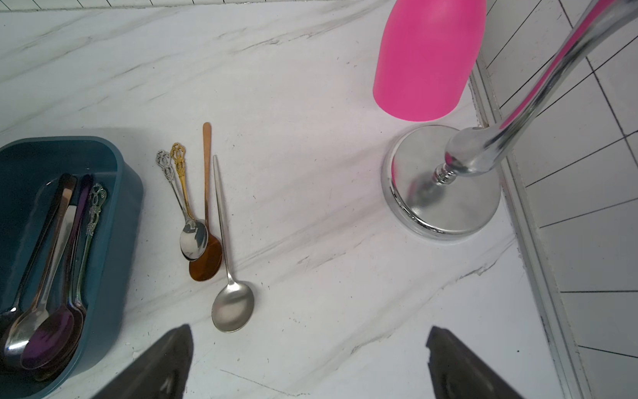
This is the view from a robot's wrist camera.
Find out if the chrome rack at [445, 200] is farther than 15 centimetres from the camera yes
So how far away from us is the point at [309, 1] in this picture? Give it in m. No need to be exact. about 0.46 metres
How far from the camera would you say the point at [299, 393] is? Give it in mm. about 276 millimetres
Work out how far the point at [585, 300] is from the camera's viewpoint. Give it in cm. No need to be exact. about 33 centimetres
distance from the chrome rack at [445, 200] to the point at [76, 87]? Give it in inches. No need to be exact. about 22 inches
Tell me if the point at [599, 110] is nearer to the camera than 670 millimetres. yes
